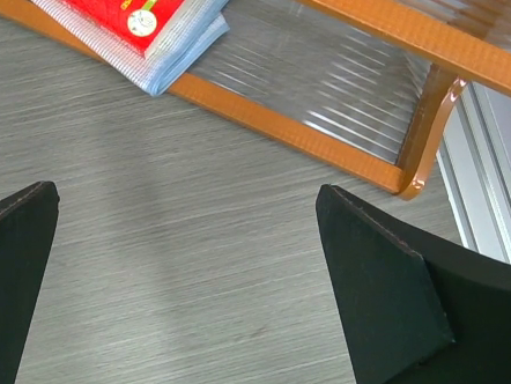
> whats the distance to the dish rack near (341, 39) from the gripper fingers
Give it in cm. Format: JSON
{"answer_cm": 31.4}
